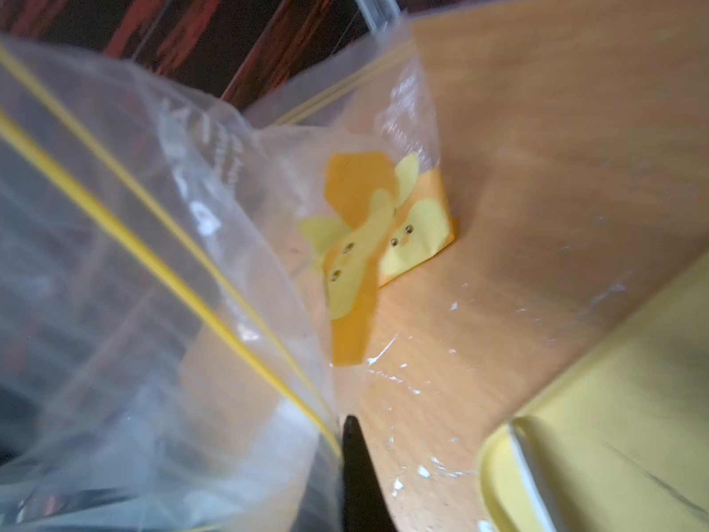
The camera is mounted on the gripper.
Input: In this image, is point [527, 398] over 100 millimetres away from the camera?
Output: Yep
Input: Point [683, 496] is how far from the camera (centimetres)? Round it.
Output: Around 17 centimetres
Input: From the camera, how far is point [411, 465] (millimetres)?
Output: Around 246 millimetres
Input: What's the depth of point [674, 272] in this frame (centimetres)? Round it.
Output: Around 21 centimetres
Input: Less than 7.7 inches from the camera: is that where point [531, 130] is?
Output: Nope
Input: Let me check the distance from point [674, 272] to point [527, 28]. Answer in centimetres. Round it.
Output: Around 30 centimetres
